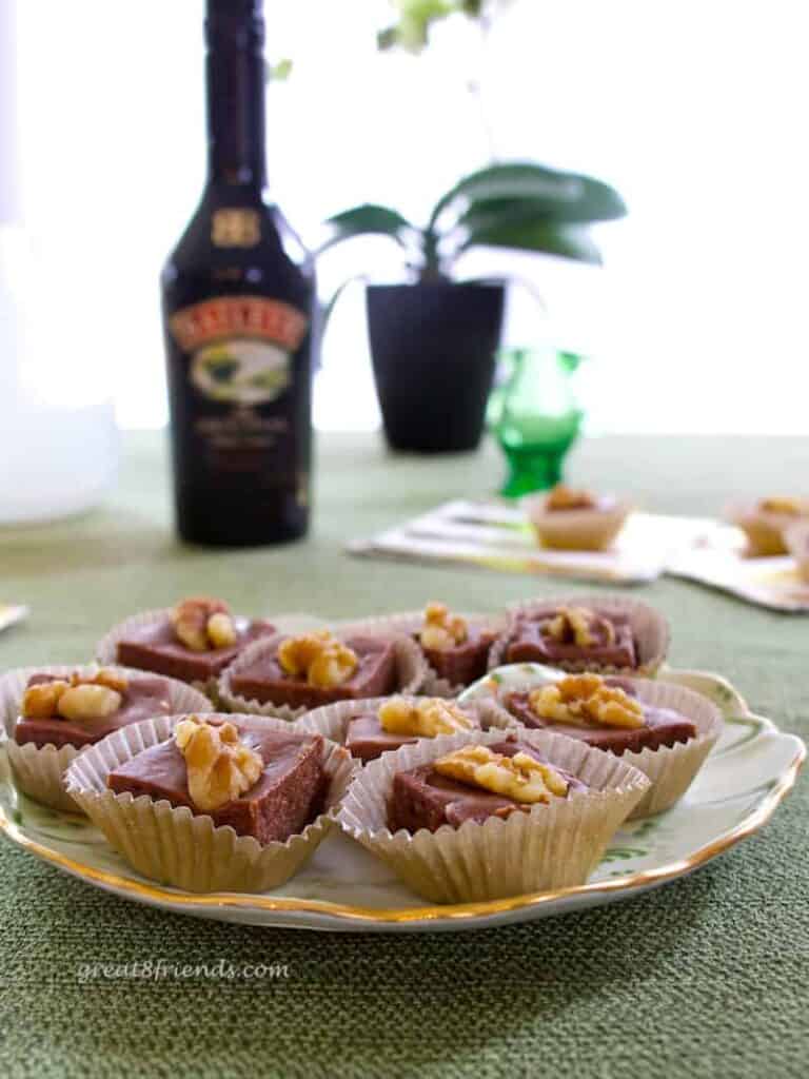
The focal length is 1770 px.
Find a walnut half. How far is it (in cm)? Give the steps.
Position in the image: (502, 773)
Endpoints: (438, 759), (567, 788)
Size in the image = √((567 − 438)² + (788 − 759)²) = 132 px
True size ≈ 2.7 cm
Depth = focal length × true size / size in the image = 1770 × 2.7 / 132 = 36.2 cm
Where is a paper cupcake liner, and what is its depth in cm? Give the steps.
Position in the image: (495, 841)
Endpoints: (349, 835), (633, 806)
Size in the image = √((633 − 349)² + (835 − 806)²) = 285 px
True size ≈ 5.8 cm
Depth = focal length × true size / size in the image = 1770 × 5.8 / 285 = 36.0 cm
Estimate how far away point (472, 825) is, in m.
0.356
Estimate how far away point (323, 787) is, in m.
0.389
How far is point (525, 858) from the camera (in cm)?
36.1
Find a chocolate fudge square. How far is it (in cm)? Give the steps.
Position in the image: (256, 805)
Endpoints: (106, 777), (322, 788)
Size in the image = √((322 − 106)² + (788 − 777)²) = 216 px
True size ≈ 4.6 cm
Depth = focal length × true size / size in the image = 1770 × 4.6 / 216 = 37.7 cm
